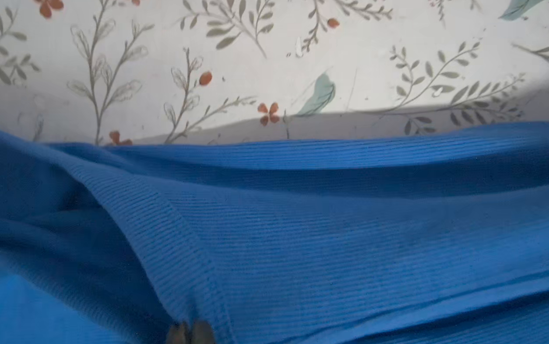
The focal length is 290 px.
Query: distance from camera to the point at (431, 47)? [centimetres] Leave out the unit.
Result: 19.6
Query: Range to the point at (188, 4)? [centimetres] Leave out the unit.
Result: 15.2
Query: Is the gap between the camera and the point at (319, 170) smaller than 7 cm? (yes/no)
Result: no
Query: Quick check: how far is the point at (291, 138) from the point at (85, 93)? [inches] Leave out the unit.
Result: 4.5
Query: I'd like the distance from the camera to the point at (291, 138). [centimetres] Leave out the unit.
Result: 17.2
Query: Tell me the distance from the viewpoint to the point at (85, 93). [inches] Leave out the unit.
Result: 5.4
